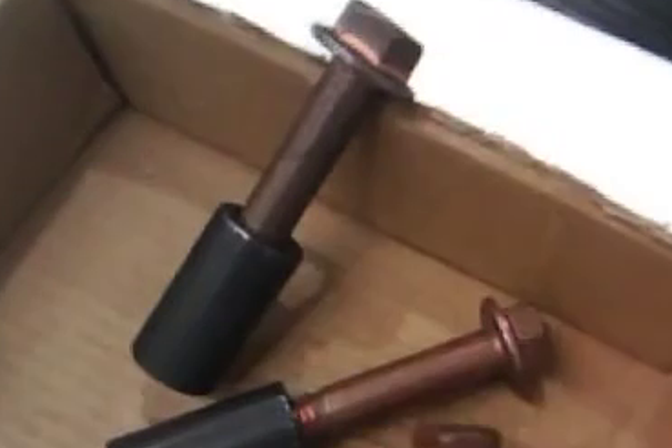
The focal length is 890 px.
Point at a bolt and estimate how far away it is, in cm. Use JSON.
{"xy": [374, 53], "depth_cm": 14.9}
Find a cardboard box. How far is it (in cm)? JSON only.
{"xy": [68, 139], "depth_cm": 18.9}
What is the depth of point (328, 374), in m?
0.186
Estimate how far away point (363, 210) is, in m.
0.187
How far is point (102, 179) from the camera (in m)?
0.195
